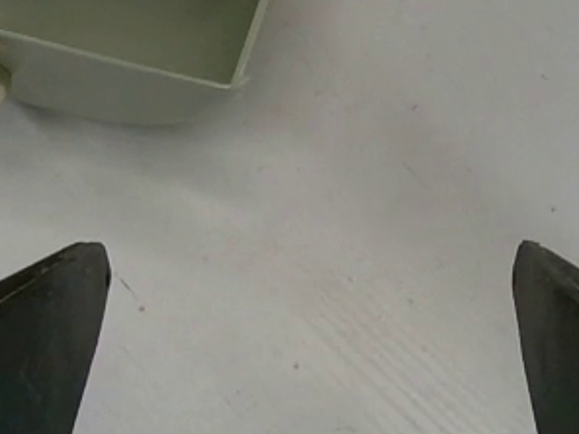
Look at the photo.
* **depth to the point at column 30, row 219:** 357 mm
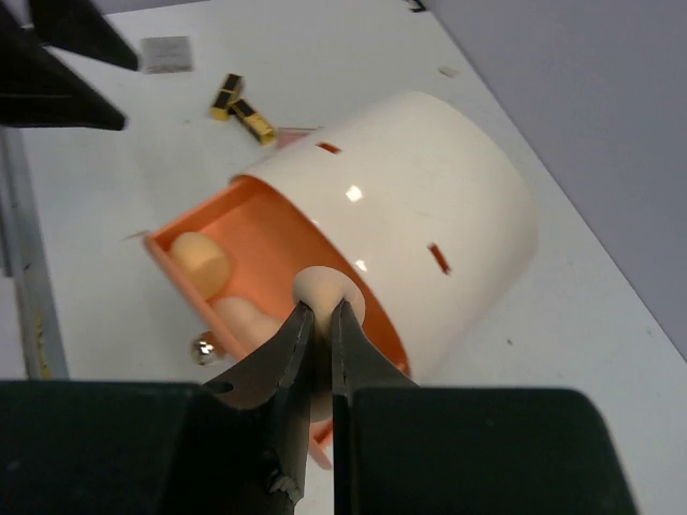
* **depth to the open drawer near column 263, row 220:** 344 mm
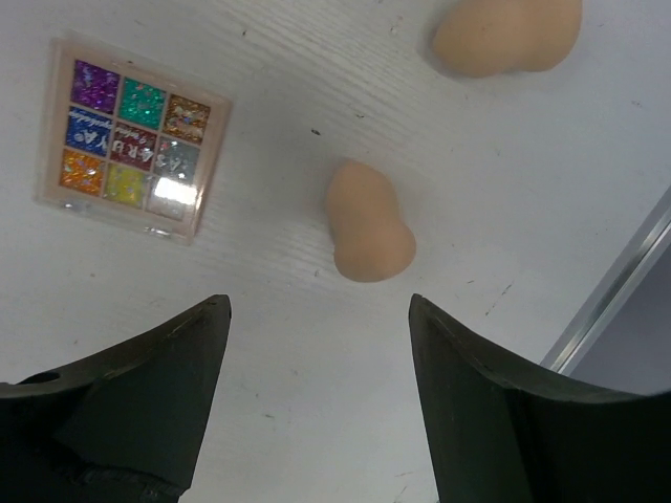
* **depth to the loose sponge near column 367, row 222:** 182 mm
